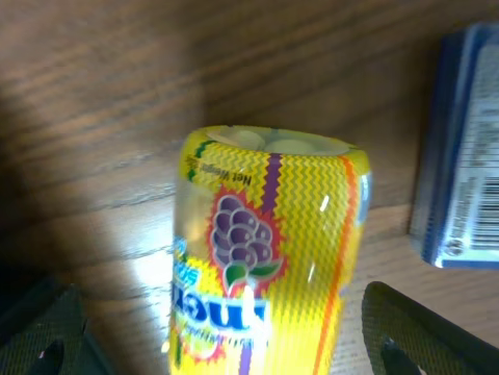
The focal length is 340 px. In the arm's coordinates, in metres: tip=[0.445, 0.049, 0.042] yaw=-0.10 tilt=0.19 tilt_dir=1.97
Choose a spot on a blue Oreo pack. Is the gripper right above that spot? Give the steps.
Blue Oreo pack: at (480, 228)
Going straight down, the gripper lands at: (216, 309)
Error right in the image ≈ 0.083 m
Error up in the image ≈ 0.018 m
Image right, in the arm's axes = (cos(yaw), sin(yaw)) = (cos(-0.10), sin(-0.10)) = (0.995, -0.100)
Image up, in the arm's axes = (-sin(yaw), cos(yaw)) = (0.100, 0.995)
Move = error right × image right + error up × image up = 0.083 × (0.995, -0.100) + 0.018 × (0.100, 0.995) = (0.084, 0.010) m
Target = tip + move = (0.445, 0.049) + (0.084, 0.010) = (0.529, 0.059) m
Distance to move = √(0.084² + 0.010²) = 0.085 m
Lined up (within 0.02 m)? 0.085 ≥ 0.02, so no
